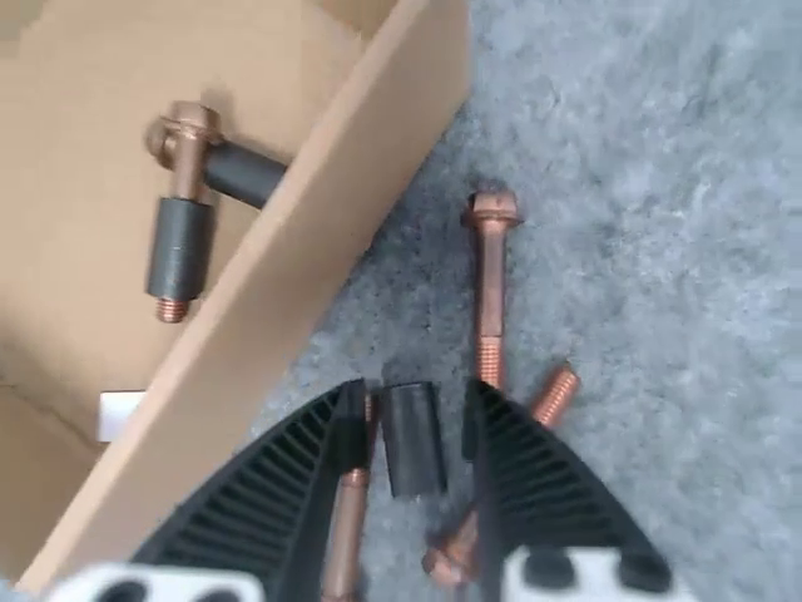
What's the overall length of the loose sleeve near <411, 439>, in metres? Around 0.034 meters.
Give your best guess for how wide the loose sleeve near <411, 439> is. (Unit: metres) Around 0.018 meters.
